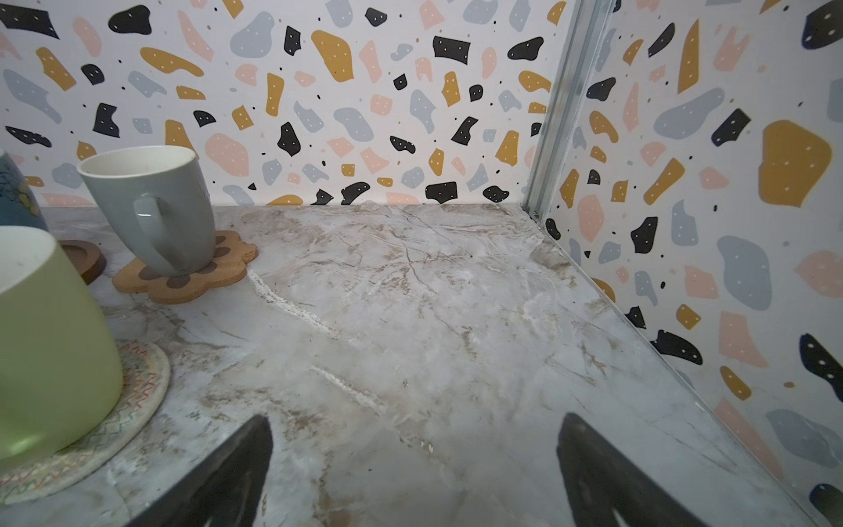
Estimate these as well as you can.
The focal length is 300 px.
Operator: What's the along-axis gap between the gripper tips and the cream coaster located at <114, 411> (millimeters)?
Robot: roughly 72 millimeters
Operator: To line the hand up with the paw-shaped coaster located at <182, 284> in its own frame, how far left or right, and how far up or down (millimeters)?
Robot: 223 millimeters left, 61 millimeters down
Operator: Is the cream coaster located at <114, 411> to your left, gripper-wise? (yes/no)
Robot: yes
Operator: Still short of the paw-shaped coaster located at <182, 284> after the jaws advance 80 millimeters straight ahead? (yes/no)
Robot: yes
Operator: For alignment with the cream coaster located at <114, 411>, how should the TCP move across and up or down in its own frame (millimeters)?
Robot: 195 millimeters left, 82 millimeters down
